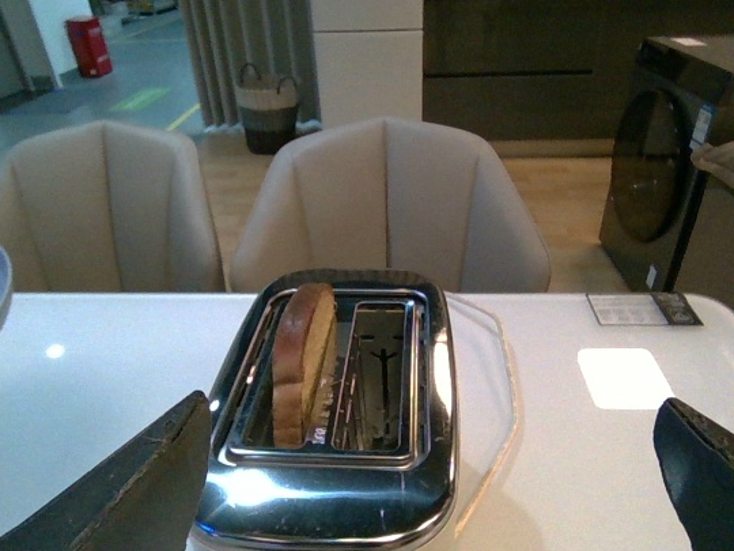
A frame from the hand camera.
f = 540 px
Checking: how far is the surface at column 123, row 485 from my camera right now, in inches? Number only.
2.9
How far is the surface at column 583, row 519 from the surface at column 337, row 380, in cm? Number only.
27.5
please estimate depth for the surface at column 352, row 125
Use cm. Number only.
91.0
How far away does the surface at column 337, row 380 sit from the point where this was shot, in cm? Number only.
34.5
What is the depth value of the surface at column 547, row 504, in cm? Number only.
46.7
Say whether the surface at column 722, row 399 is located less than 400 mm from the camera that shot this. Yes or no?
No.
